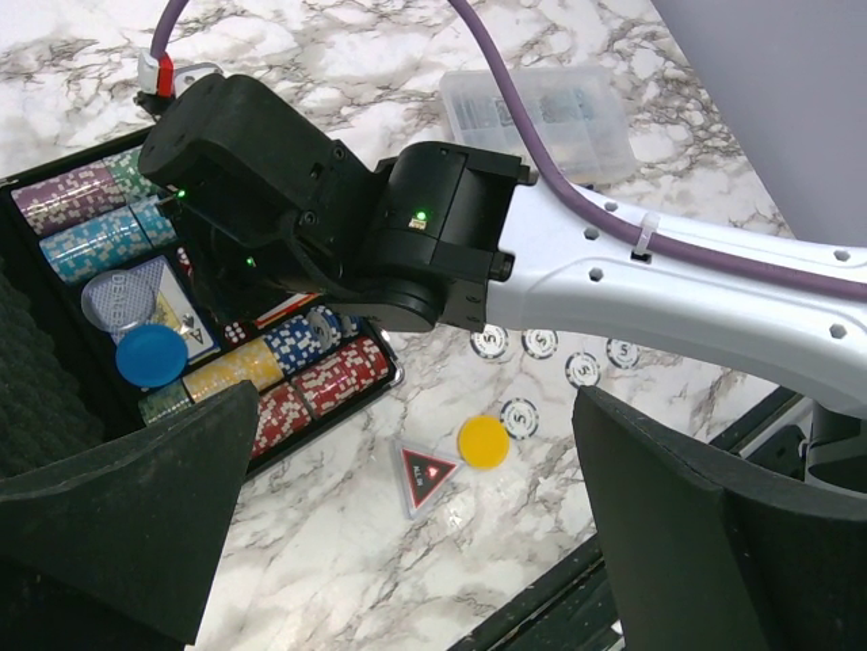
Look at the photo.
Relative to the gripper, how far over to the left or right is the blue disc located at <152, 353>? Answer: Roughly 21.4 cm to the left for the blue disc located at <152, 353>.
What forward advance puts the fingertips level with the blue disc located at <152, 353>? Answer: About 16.8 cm along the axis.
